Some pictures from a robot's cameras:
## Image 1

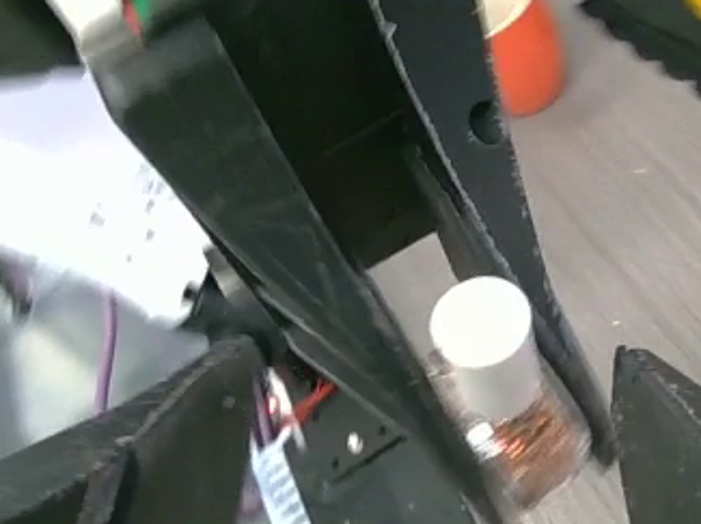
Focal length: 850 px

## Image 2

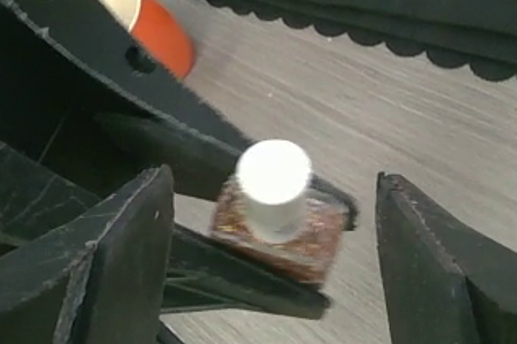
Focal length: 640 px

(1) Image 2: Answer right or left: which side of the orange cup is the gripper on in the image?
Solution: right
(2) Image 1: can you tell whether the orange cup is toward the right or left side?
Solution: right
